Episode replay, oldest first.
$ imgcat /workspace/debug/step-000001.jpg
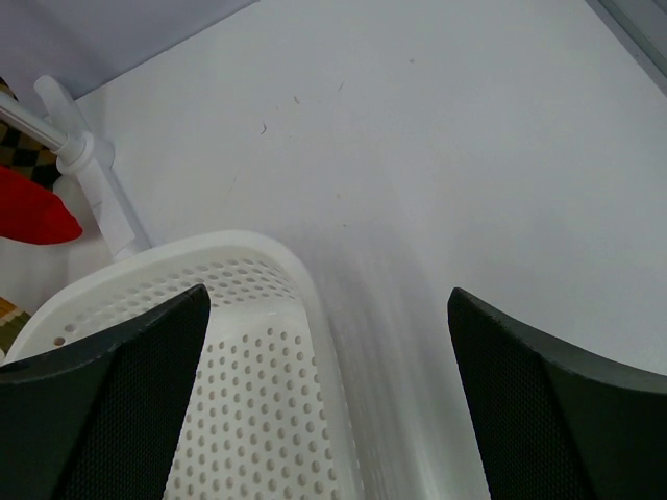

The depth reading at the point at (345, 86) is 382 mm.
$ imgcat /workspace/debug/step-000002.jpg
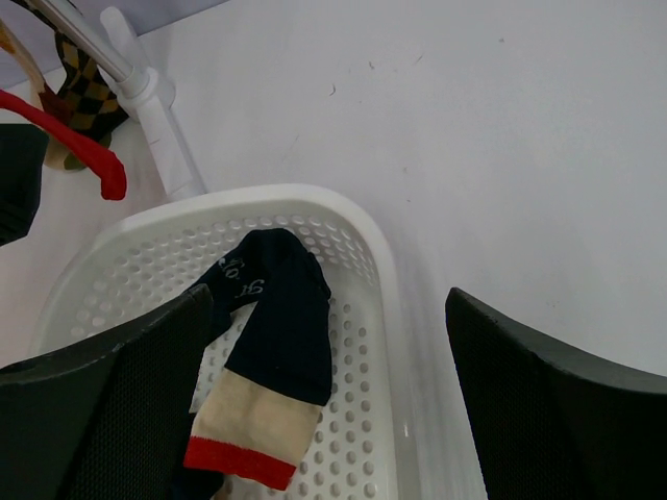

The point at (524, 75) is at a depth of 323 mm.
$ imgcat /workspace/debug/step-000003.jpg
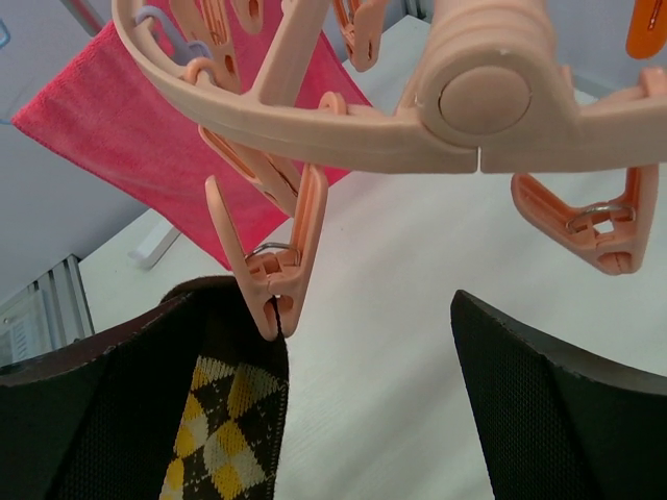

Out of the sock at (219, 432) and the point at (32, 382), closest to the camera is the point at (32, 382).
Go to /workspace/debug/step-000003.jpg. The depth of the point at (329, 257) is 503 mm.
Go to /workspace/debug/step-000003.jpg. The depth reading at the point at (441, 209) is 482 mm.
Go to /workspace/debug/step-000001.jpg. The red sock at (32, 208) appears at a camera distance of 362 mm.
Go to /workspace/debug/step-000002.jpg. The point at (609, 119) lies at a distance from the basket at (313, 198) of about 224 mm.
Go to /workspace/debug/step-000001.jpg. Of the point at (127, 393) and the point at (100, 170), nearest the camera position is the point at (127, 393).
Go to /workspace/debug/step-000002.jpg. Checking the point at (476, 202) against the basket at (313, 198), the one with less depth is the basket at (313, 198).
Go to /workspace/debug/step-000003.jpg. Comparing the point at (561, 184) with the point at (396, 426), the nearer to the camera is the point at (396, 426).
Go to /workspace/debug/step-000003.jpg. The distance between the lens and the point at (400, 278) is 456 mm.
